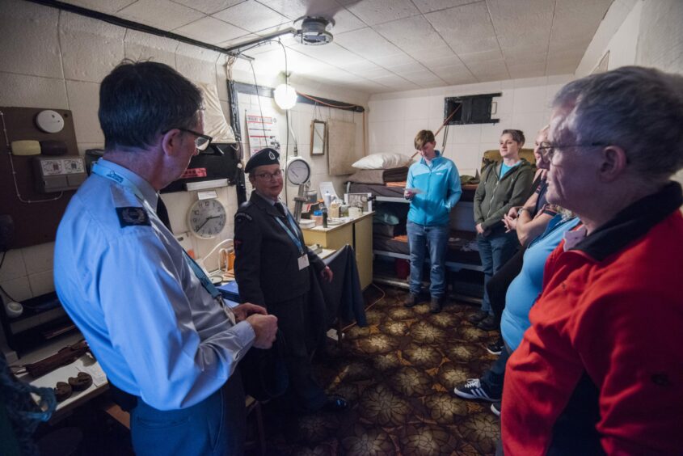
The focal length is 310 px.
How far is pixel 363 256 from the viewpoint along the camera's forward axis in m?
3.57

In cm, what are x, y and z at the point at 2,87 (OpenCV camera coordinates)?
(-163, -67, 148)

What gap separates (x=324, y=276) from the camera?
2.16 meters

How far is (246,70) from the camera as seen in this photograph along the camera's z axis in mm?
2762

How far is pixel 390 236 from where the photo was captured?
149 inches

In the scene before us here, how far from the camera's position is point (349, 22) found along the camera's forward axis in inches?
79.4

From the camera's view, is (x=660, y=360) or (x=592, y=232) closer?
(x=660, y=360)

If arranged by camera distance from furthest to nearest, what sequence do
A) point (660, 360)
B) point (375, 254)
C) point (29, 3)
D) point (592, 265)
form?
point (375, 254)
point (29, 3)
point (592, 265)
point (660, 360)

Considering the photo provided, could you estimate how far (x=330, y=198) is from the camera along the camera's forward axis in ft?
11.9

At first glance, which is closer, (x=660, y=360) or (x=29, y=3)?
(x=660, y=360)

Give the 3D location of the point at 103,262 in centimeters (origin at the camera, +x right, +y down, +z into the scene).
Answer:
(-54, 8, 70)

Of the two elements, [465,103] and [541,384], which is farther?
[465,103]

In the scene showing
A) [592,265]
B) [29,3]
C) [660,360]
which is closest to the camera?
[660,360]

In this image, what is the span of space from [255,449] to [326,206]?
2.40 meters

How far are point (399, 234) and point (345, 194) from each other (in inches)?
33.8

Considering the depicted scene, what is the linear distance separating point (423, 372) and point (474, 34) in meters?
2.57

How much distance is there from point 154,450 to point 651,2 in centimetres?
253

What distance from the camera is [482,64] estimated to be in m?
3.19

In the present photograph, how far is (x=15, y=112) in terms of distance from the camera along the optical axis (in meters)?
1.51

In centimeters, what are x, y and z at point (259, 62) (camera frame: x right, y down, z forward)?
(-75, -151, 281)

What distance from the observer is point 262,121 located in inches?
116

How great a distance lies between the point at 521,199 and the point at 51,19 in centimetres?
326

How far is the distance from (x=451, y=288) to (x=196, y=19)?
328cm
